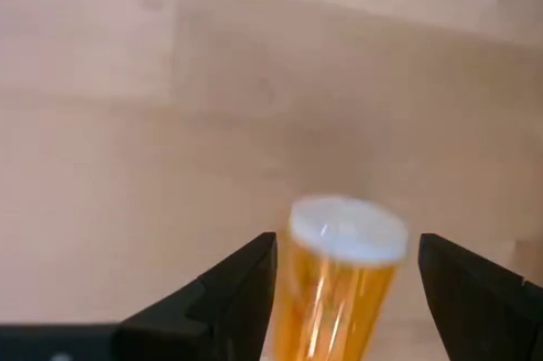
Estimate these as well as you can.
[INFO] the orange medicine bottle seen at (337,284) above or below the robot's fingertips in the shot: below
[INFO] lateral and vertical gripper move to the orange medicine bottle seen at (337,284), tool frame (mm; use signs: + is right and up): -4, -20
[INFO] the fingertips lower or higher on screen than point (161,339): higher
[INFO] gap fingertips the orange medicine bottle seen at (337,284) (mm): 22
